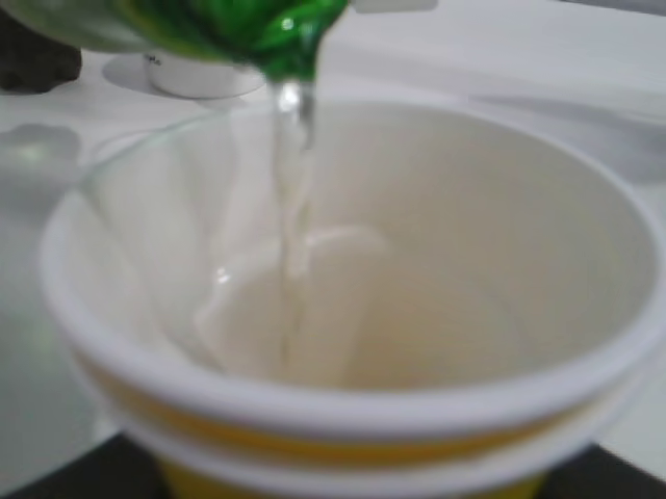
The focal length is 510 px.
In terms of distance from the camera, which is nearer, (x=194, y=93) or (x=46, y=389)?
(x=46, y=389)

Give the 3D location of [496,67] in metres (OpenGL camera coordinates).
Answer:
(0.127, 0.129, -0.401)

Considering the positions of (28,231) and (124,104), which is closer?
(28,231)

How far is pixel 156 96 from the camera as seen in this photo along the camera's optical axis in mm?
329

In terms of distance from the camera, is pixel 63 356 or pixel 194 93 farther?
pixel 194 93

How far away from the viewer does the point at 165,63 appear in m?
0.332

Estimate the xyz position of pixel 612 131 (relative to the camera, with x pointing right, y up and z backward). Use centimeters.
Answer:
(17.8, 6.4, -32.9)

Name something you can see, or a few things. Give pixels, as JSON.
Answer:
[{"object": "cup", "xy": [343, 416]}]

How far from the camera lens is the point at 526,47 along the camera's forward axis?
43.4 cm

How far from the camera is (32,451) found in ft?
0.478

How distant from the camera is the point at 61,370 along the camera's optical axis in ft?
0.546

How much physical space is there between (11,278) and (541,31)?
45.2cm

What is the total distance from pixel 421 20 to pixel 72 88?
1.002 feet

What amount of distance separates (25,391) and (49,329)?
25 millimetres

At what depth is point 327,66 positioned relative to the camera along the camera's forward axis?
392mm

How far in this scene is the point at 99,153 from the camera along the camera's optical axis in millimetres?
271

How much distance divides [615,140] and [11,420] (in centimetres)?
33.7

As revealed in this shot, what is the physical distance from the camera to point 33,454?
14.5 centimetres
